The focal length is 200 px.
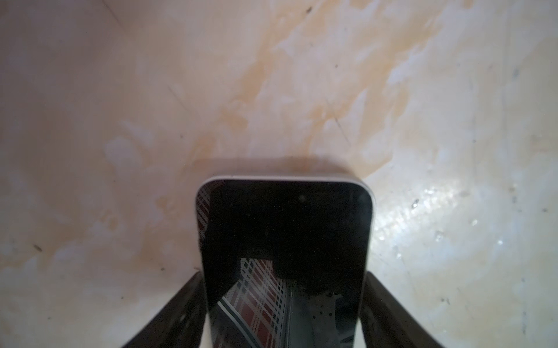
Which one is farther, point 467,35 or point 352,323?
point 352,323

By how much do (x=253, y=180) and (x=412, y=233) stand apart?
0.074 meters

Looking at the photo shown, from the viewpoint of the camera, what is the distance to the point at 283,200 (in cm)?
7.9

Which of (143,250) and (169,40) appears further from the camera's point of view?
(143,250)

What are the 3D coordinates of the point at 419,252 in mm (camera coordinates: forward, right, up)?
(91, 63, -35)

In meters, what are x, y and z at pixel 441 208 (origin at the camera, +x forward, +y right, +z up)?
(0.086, 0.069, -0.015)

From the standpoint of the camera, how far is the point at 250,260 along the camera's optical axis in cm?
8.4

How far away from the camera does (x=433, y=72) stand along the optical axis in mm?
72

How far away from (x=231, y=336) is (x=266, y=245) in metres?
0.046

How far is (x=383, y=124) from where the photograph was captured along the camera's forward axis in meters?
0.077

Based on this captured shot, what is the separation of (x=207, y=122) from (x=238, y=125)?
1.2cm

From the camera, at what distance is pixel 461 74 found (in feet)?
0.238

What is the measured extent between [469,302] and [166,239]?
0.493 feet

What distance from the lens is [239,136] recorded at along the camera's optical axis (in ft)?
0.256

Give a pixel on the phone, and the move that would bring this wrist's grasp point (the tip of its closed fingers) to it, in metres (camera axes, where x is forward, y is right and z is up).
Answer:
(283, 229), offset (-0.013, 0.001, 0.028)

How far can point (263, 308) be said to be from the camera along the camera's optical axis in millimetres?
88

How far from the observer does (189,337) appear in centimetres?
7.8
